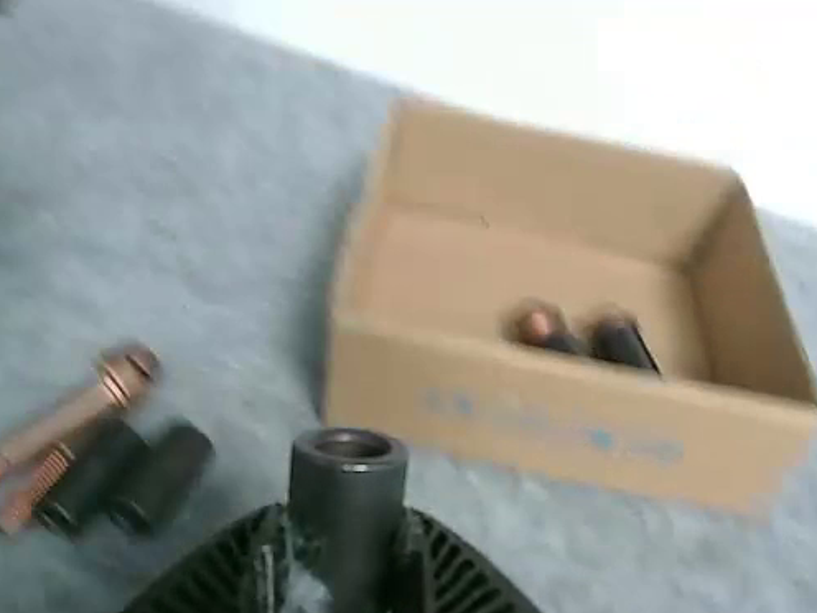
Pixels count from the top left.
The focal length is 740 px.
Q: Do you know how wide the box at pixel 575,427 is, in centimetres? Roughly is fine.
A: I'd put it at 15 centimetres.
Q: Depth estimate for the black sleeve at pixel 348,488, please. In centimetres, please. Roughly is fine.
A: Close to 12 centimetres.
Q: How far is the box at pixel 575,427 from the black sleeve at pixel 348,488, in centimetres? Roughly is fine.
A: Estimated: 14 centimetres.
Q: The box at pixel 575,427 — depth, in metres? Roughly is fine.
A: The box at pixel 575,427 sits about 0.23 metres away.
